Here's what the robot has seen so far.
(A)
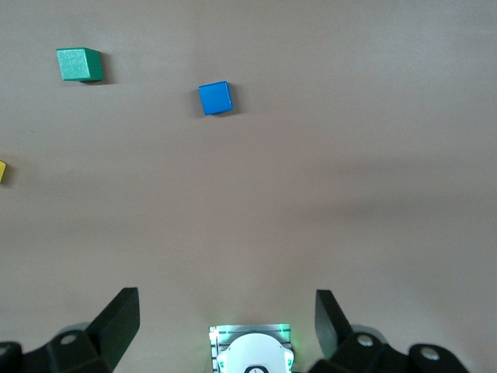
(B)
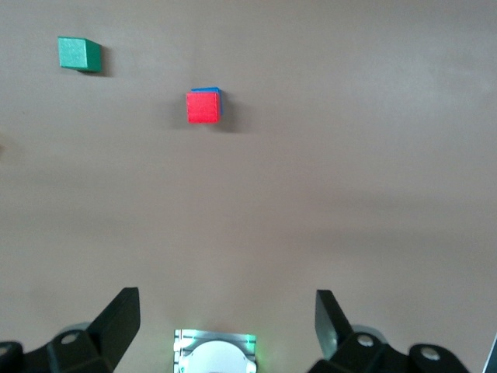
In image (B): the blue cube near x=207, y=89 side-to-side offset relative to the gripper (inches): left 2.4
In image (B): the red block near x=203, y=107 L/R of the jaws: left
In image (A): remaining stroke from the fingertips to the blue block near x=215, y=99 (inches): 15.0
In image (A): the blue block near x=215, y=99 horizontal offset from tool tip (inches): left 1.8
